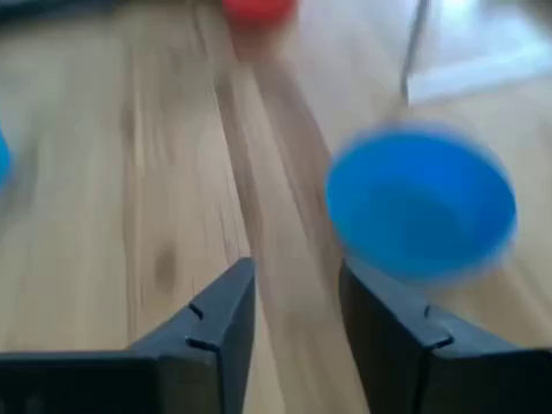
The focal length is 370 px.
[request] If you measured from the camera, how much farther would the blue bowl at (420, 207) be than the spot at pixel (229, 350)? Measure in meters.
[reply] 0.228
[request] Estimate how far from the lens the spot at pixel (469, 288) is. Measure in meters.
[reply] 0.257
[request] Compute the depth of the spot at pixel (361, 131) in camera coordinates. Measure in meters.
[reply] 0.350
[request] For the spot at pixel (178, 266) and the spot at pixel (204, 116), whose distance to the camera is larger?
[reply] spot at pixel (204, 116)
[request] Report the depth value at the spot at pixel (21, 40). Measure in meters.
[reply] 0.509
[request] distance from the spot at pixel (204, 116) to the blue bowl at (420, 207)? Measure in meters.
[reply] 0.222
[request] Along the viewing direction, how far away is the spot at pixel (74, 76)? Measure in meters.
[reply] 0.446
